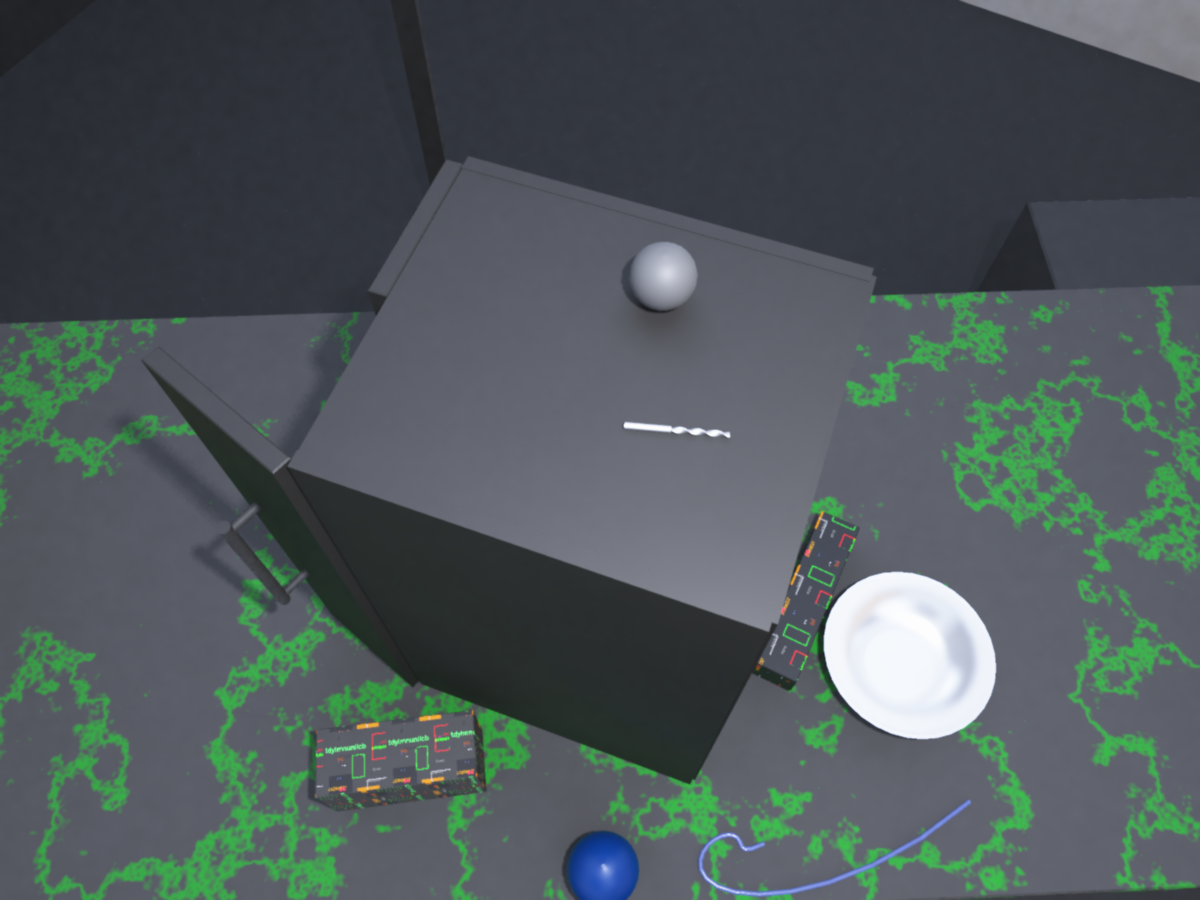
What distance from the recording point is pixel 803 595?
1010 millimetres

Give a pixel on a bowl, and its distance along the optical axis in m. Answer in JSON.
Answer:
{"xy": [909, 655], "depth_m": 1.015}

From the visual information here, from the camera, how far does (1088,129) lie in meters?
2.689

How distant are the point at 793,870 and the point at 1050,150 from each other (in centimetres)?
237.2

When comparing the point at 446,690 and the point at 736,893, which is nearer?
the point at 736,893

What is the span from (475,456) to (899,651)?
0.630 m

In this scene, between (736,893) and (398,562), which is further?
(736,893)

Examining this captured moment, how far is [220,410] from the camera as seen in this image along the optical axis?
0.585 meters

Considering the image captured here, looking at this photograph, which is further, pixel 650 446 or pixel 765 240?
pixel 765 240

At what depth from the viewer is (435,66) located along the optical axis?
2800mm

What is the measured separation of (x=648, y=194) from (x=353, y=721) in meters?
1.892

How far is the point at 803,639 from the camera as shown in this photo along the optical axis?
38.87 inches

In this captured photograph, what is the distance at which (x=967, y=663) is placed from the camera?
0.997 m

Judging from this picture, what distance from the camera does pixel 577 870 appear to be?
86.6 cm

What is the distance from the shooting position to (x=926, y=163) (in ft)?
8.613

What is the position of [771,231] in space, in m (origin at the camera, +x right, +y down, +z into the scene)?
(0.448, -0.571, 2.509)

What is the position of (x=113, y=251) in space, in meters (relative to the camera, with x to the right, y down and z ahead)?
(-1.251, -0.511, 2.469)

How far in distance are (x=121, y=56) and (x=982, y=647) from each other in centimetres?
289.9
